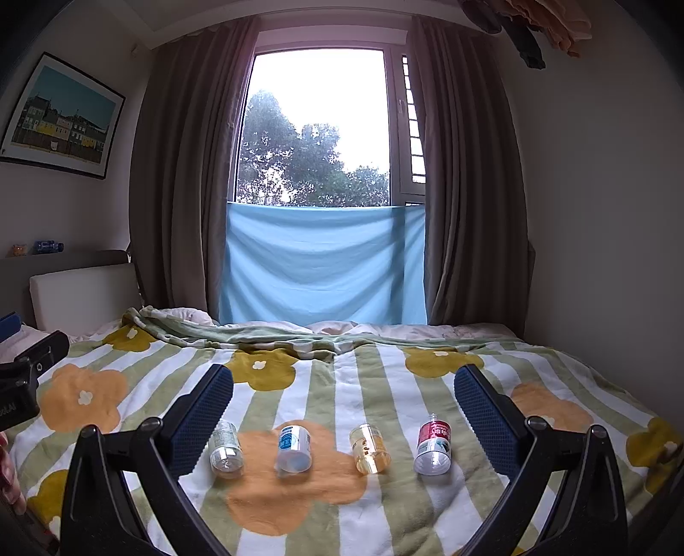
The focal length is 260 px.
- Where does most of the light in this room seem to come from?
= Most of it is daylight coming through the window, which looks very bright against the dimmer room.
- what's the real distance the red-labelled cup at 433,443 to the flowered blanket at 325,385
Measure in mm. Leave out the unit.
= 353
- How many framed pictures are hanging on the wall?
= There is one framed picture on the wall.
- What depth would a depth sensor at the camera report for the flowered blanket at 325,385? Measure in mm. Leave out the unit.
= 651
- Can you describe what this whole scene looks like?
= It is a bedroom with a bed covered in a striped, flower-patterned blanket, on which a row of small see-through containers is standing. Behind the bed, dark curtains frame a window with trees outside and a light blue cloth across its lower part. Dark gripper jaws reach in from the bottom of the view.
